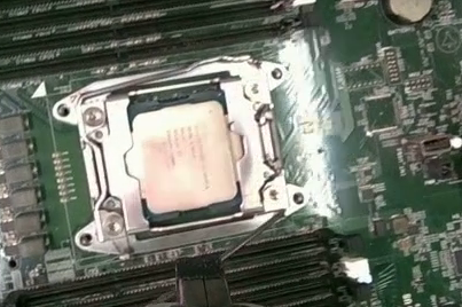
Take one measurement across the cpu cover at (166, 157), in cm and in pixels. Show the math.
Real span ~ 8.2 cm
Edges: (87, 172), (276, 138)
Span in pixels = sqrt((276 - 87)**2 + (172 - 138)**2) = 192 px
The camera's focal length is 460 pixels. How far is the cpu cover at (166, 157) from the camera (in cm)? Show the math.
Distance = focal length * real span / span in pixels = 460 * 8.2 / 192 = 19.6 cm
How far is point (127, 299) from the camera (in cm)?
19.2
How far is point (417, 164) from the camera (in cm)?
20.7
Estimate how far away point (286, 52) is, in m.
0.203
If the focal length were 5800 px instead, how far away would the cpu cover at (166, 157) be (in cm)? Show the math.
Distance = focal length * real span / span in pixels = 5800 * 8.2 / 192 = 247.7 cm
